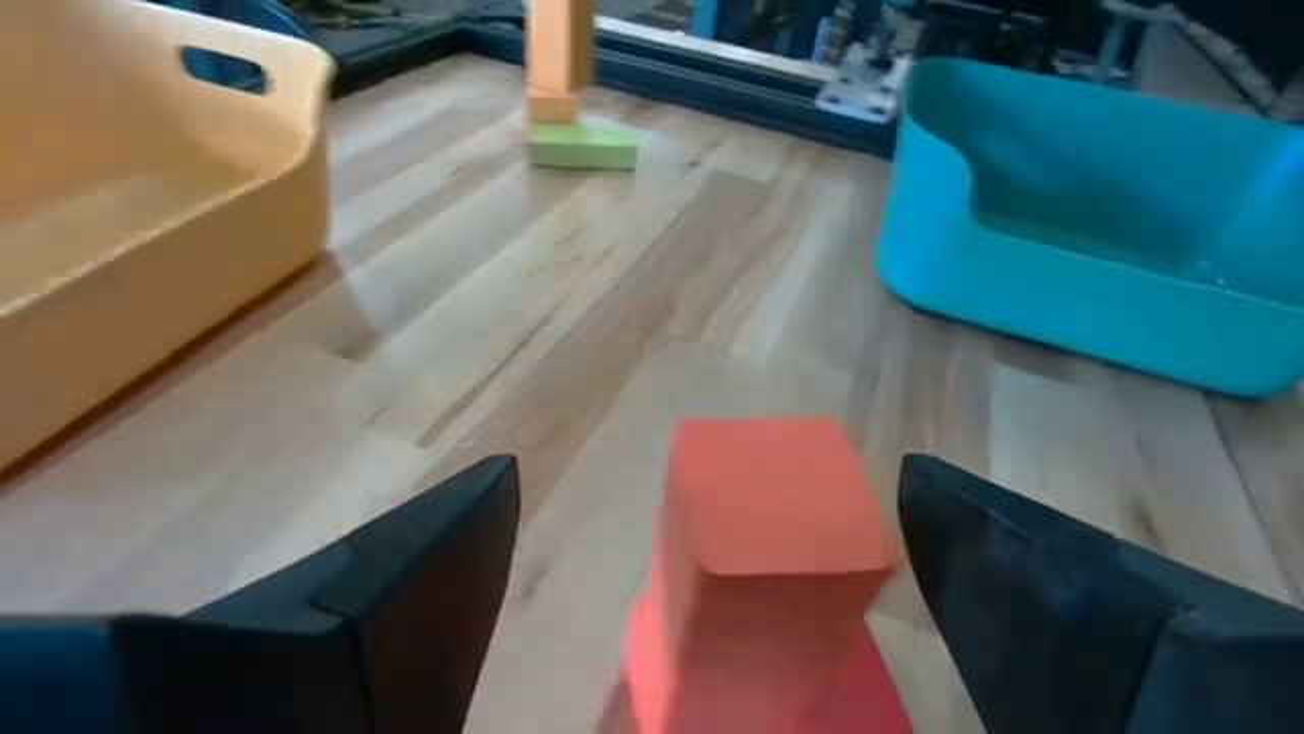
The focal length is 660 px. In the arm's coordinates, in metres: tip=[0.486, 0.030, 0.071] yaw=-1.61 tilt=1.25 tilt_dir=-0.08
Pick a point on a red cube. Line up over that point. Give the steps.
Red cube: at (775, 512)
Spot straight below the gripper: (717, 487)
Error right in the picture ~ 0.006 m
Error up in the picture ~ -0.011 m
Picture right, in the arm's axes = (cos(yaw), sin(yaw)) = (cos(-1.61), sin(-1.61)) = (-0.039, -0.999)
Picture up, in the arm's axes = (-sin(yaw), cos(yaw)) = (0.999, -0.039)
Move = error right * picture right + error up * picture up = 0.006 * (-0.039, -0.999) + (-0.011) * (0.999, -0.039) = (-0.011, -0.006) m
Goal = tip + move = (0.486, 0.030) + (-0.011, -0.006) = (0.475, 0.024) m
Length of the move = sqrt((-0.011)**2 + (-0.006)**2) = 0.013 m
Lined up before moving (within 0.02 m)? 0.013 < 0.02, so yes
